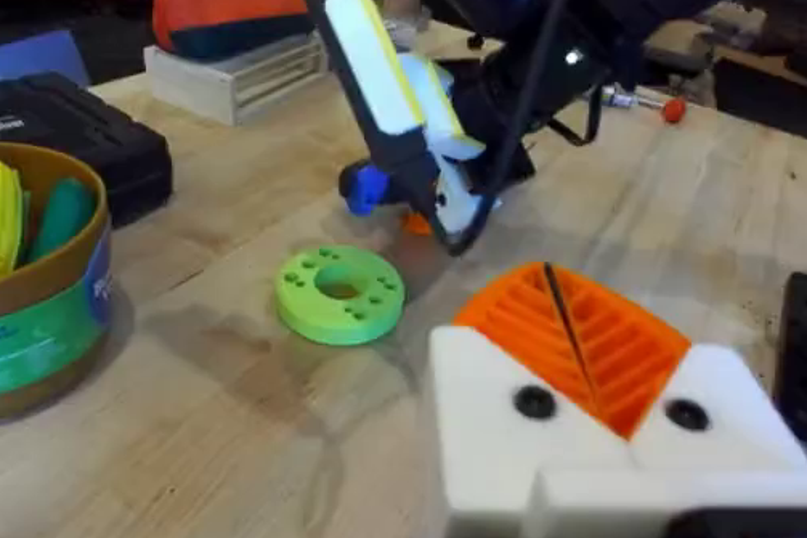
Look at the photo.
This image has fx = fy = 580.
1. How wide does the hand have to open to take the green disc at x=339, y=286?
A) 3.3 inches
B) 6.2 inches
A) 3.3 inches
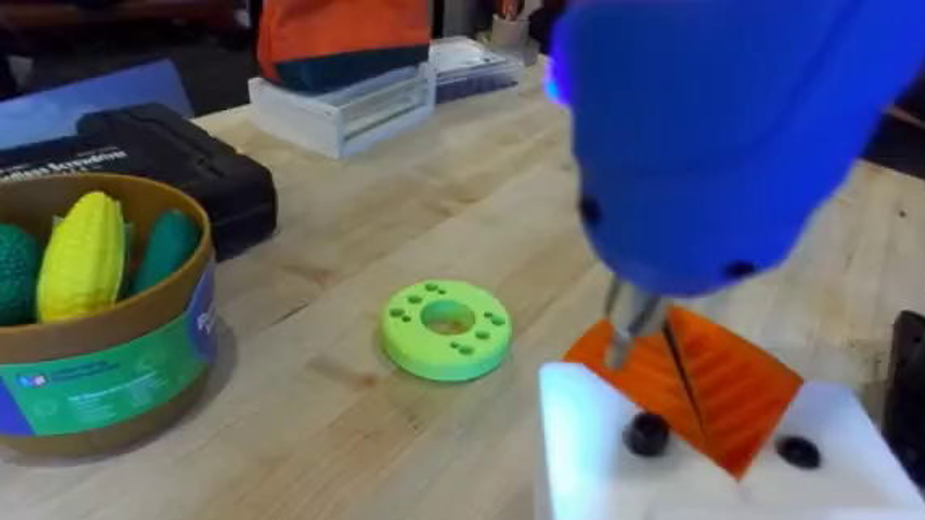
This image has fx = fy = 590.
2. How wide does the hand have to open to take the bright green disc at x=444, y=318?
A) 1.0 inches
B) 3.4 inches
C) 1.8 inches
B) 3.4 inches
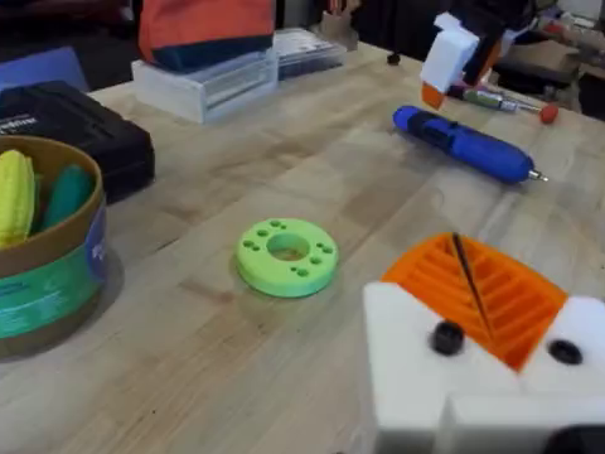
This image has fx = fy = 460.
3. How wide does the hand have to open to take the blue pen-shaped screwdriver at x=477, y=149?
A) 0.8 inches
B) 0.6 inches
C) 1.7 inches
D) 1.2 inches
C) 1.7 inches
